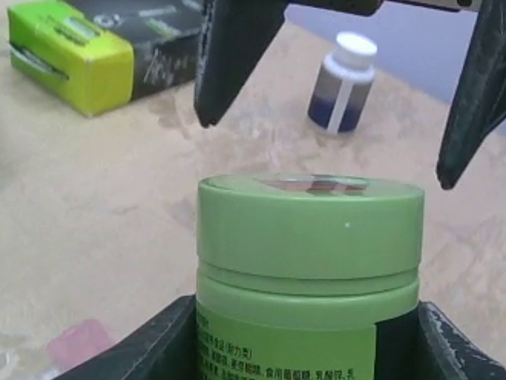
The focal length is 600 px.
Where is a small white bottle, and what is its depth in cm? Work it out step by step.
Position in the image: (345, 78)
Endpoints: (328, 130), (360, 34)
Apparent span = sqrt((360 - 328)^2 + (130 - 34)^2) = 101 px
Physical span: about 9.2 cm
Depth = focal length * physical span / apparent span = 600 * 9.2 / 101 = 54.7 cm
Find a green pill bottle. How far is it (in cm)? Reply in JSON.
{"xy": [307, 275], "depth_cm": 11.1}
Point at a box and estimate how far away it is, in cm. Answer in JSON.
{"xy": [109, 48], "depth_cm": 47.6}
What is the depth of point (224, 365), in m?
0.118
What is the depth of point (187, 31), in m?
0.537
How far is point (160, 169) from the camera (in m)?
0.464
